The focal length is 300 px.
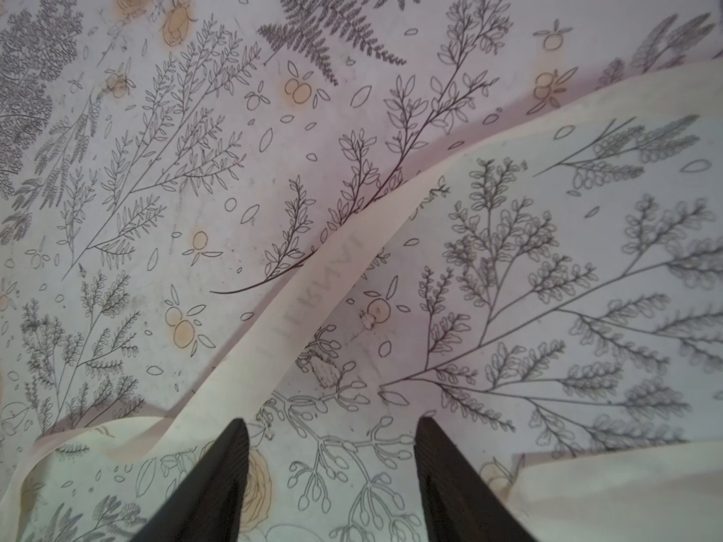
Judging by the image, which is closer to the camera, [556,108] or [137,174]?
[556,108]

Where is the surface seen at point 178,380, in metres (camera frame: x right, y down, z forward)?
(-0.088, 0.049, 0.139)

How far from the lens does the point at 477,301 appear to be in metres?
0.114

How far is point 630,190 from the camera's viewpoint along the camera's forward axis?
0.349 ft

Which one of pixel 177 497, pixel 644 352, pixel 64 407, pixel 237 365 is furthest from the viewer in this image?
pixel 64 407

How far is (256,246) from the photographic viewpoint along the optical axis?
133 millimetres

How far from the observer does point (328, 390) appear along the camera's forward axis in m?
0.124

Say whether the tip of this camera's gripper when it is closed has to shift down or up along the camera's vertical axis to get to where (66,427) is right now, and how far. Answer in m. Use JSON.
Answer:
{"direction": "down", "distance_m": 0.032}

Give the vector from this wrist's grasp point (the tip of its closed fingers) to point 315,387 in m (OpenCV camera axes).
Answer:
(-0.009, -0.003, 0.030)

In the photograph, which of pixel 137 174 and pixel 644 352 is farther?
pixel 137 174

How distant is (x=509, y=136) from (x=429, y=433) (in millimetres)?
97

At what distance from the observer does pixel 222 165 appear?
138 millimetres

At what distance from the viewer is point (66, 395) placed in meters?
0.153

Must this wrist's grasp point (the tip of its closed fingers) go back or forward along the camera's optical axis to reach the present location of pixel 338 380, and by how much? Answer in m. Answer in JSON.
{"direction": "forward", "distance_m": 0.028}

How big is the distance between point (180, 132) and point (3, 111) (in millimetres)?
147

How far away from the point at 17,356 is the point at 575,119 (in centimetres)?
29.7

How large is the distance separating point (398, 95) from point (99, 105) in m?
0.167

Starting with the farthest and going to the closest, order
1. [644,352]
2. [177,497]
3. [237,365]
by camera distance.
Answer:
[237,365] > [644,352] > [177,497]

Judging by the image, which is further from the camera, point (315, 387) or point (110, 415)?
point (110, 415)

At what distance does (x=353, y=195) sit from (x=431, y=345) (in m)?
0.062

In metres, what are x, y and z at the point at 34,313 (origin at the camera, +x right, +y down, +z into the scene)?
(-0.192, 0.023, 0.160)

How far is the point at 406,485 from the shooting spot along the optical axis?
11.7cm

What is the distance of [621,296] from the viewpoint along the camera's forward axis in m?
0.106

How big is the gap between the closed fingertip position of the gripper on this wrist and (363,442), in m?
0.031

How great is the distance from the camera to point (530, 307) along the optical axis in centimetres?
11.1

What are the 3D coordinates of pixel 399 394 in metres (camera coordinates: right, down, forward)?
(0.014, 0.044, 0.118)
